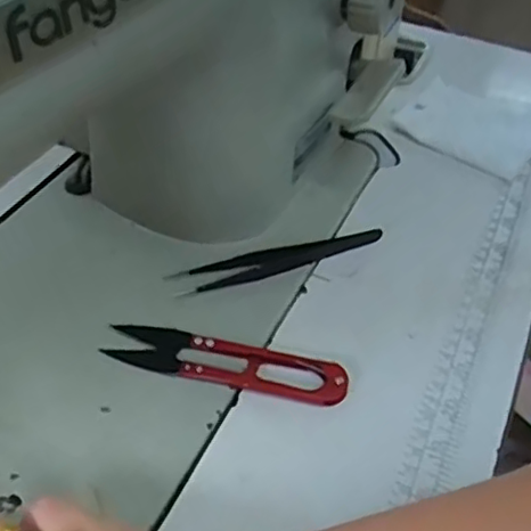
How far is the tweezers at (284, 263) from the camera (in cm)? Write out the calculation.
Edge pixels: (174, 278), (374, 229)
True size parallel to the image plane ~ 11.6 cm
Apparent size = sqrt((374 - 174)**2 + (278 - 229)**2) = 206 px
Focal length ~ 710 px
Depth = focal length * true size / apparent size = 710 * 11.6 / 206 = 40.0 cm
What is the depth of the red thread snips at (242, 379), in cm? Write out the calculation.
Edge pixels: (99, 349), (344, 398)
True size parallel to the image plane ~ 12.2 cm
Apparent size = sqrt((344 - 99)**2 + (398 - 349)**2) = 250 px
Depth = focal length * true size / apparent size = 710 * 12.2 / 250 = 34.6 cm
